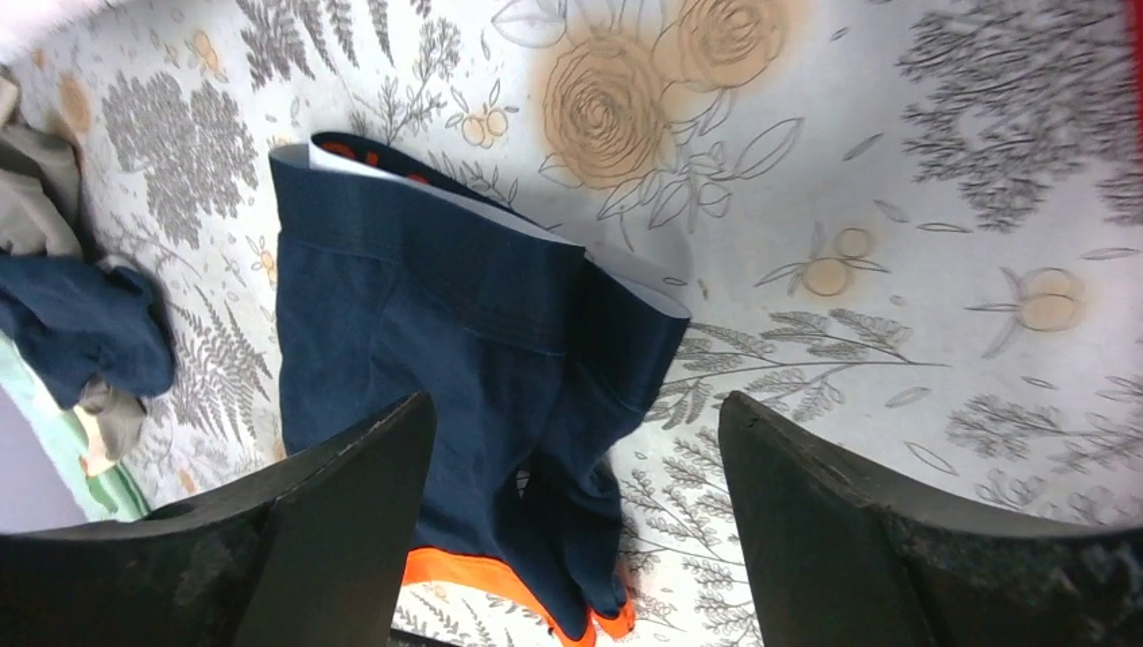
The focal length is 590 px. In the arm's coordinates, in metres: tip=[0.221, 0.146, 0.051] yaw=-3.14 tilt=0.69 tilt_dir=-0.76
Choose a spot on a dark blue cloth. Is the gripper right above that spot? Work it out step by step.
Dark blue cloth: pixel (438, 303)
Going straight down, the gripper lands at: (619, 362)
Offset right in the picture: about -0.057 m
Offset up in the picture: about 0.011 m
Picture right, in the arm's axes = (cos(yaw), sin(yaw)) = (cos(-3.14), sin(-3.14)) = (-1.000, -0.002)
Picture up, in the arm's axes = (-sin(yaw), cos(yaw)) = (0.002, -1.000)
Move = offset right * picture right + offset up * picture up = -0.057 * (-1.000, -0.002) + 0.011 * (0.002, -1.000) = (0.057, -0.011) m
Goal = tip + move = (0.221, 0.146) + (0.057, -0.011) = (0.278, 0.135) m
Length of the move = sqrt(0.057^2 + (-0.011)^2) = 0.058 m
Lined up (within 0.02 m)? 0.058 >= 0.02, so no
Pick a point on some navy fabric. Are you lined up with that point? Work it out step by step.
Navy fabric: pixel (77, 322)
Going straight down, the gripper lands at: (619, 362)
Offset right in the picture: about -0.393 m
Offset up in the picture: about -0.069 m (as if seen from straight overhead; perspective puts the point's pixel above the landing spot)
Picture right, in the arm's axes = (cos(yaw), sin(yaw)) = (cos(-3.14), sin(-3.14)) = (-1.000, -0.002)
Picture up, in the arm's axes = (-sin(yaw), cos(yaw)) = (0.002, -1.000)
Move = offset right * picture right + offset up * picture up = -0.393 * (-1.000, -0.002) + (-0.069) * (0.002, -1.000) = (0.393, 0.070) m
Goal = tip + move = (0.221, 0.146) + (0.393, 0.070) = (0.614, 0.216) m
Length of the move = sqrt(0.393^2 + 0.070^2) = 0.399 m
Lined up (within 0.02 m)? 0.399 >= 0.02, so no
